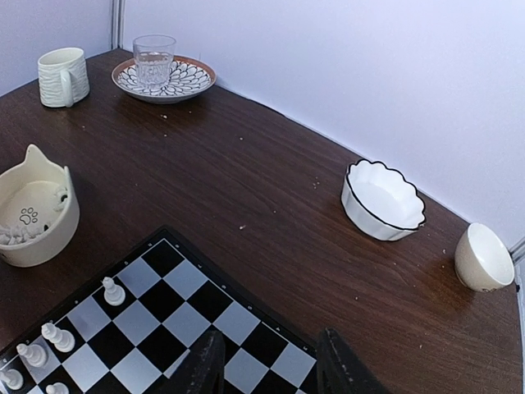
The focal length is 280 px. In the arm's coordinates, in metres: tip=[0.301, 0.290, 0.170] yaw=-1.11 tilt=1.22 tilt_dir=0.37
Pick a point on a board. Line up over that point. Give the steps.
Board: pixel (132, 345)
Spot straight below the gripper: (230, 385)
Offset right in the picture: about -0.084 m
Offset up in the picture: about 0.022 m
Picture right, in the arm's axes = (cos(yaw), sin(yaw)) = (cos(-1.11), sin(-1.11)) = (0.445, -0.896)
Picture up, in the arm's axes = (-sin(yaw), cos(yaw)) = (0.896, 0.445)
Move = offset right * picture right + offset up * picture up = -0.084 * (0.445, -0.896) + 0.022 * (0.896, 0.445) = (-0.018, 0.085) m
Target = tip + move = (0.301, 0.290) + (-0.018, 0.085) = (0.283, 0.375) m
Length of the move = sqrt((-0.018)^2 + 0.085^2) = 0.087 m
Lined up already (within 0.02 m)? 0.087 >= 0.02, so no
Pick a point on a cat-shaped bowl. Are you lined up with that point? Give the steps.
Cat-shaped bowl: pixel (38, 204)
Spot straight below the gripper: (230, 385)
Offset right in the picture: about -0.246 m
Offset up in the picture: about 0.147 m
Picture right, in the arm's axes = (cos(yaw), sin(yaw)) = (cos(-1.11), sin(-1.11)) = (0.445, -0.896)
Picture up, in the arm's axes = (-sin(yaw), cos(yaw)) = (0.896, 0.445)
Move = offset right * picture right + offset up * picture up = -0.246 * (0.445, -0.896) + 0.147 * (0.896, 0.445) = (0.022, 0.286) m
Target = tip + move = (0.301, 0.290) + (0.022, 0.286) = (0.323, 0.576) m
Length of the move = sqrt(0.022^2 + 0.286^2) = 0.287 m
Lined up (within 0.02 m)? 0.287 >= 0.02, so no
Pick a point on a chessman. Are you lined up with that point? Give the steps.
Chessman: pixel (62, 340)
Spot straight below the gripper: (230, 385)
Offset right in the picture: about -0.141 m
Offset up in the picture: about 0.006 m
Picture right, in the arm's axes = (cos(yaw), sin(yaw)) = (cos(-1.11), sin(-1.11)) = (0.445, -0.896)
Picture up, in the arm's axes = (-sin(yaw), cos(yaw)) = (0.896, 0.445)
Move = offset right * picture right + offset up * picture up = -0.141 * (0.445, -0.896) + 0.006 * (0.896, 0.445) = (-0.057, 0.129) m
Target = tip + move = (0.301, 0.290) + (-0.057, 0.129) = (0.244, 0.419) m
Length of the move = sqrt((-0.057)^2 + 0.129^2) = 0.141 m
Lined up (within 0.02 m)? 0.141 >= 0.02, so no
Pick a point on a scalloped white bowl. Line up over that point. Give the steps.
Scalloped white bowl: pixel (381, 203)
Spot straight below the gripper: (230, 385)
Offset right in the picture: about 0.222 m
Offset up in the picture: about 0.263 m
Picture right, in the arm's axes = (cos(yaw), sin(yaw)) = (cos(-1.11), sin(-1.11)) = (0.445, -0.896)
Picture up, in the arm's axes = (-sin(yaw), cos(yaw)) = (0.896, 0.445)
Move = offset right * picture right + offset up * picture up = 0.222 * (0.445, -0.896) + 0.263 * (0.896, 0.445) = (0.334, -0.082) m
Target = tip + move = (0.301, 0.290) + (0.334, -0.082) = (0.635, 0.208) m
Length of the move = sqrt(0.334^2 + (-0.082)^2) = 0.344 m
Lined up already (within 0.02 m)? 0.344 >= 0.02, so no
